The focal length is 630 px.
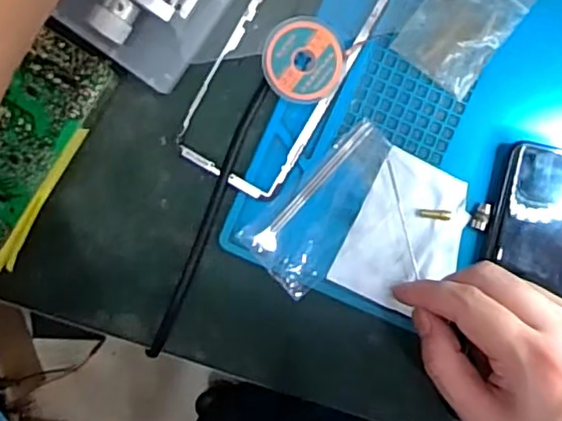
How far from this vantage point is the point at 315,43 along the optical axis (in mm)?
347

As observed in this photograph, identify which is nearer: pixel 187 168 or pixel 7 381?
pixel 187 168

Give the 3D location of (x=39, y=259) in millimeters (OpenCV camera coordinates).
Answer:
(-139, 28, 372)

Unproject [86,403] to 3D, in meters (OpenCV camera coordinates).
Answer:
(-0.342, 0.341, 1.128)

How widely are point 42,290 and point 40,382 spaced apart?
84.3 centimetres

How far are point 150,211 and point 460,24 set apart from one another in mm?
207

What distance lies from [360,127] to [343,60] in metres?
0.039

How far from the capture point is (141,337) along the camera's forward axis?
37.3 cm

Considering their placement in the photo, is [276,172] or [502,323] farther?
[276,172]

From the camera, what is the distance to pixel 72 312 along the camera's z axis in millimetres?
372

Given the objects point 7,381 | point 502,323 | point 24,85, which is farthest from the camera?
point 7,381

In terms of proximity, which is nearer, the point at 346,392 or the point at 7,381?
the point at 346,392

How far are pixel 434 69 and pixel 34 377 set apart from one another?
0.988 meters

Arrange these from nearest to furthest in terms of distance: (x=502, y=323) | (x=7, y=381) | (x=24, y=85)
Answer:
(x=502, y=323)
(x=24, y=85)
(x=7, y=381)

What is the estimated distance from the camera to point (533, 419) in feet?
0.904

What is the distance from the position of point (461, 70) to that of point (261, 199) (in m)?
0.137

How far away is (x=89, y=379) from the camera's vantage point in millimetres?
1134

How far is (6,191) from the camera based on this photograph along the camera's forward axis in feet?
1.140

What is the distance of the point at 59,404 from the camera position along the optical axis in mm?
1125

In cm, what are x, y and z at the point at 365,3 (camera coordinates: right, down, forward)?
(4.8, -11.7, 35.3)

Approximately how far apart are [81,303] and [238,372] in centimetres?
10.0

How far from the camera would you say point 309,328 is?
0.377 meters

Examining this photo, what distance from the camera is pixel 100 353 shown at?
113.7 cm
